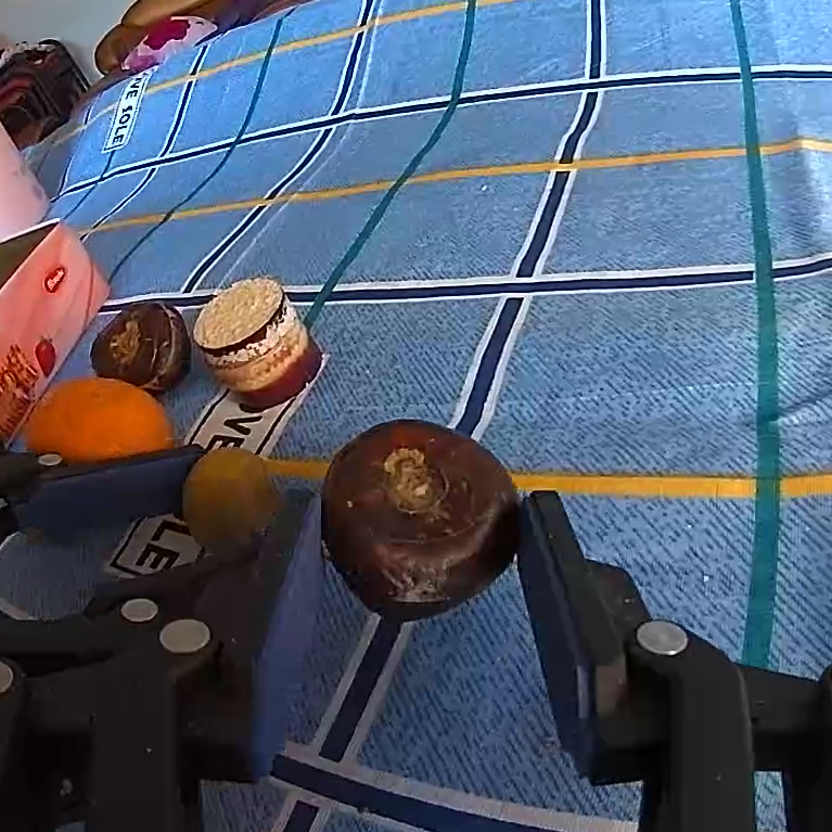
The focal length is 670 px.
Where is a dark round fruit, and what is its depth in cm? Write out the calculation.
Position in the image: (419, 515)
Edges: (361, 434), (475, 595)
Span in pixels = √((475 − 361)² + (595 − 434)²) = 197 px
Real span ≈ 3.6 cm
Distance = focal length × real span / span in pixels = 670 × 3.6 / 197 = 12.2 cm
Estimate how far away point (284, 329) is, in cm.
20.4
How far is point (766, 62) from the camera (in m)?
0.275
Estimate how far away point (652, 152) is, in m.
0.250
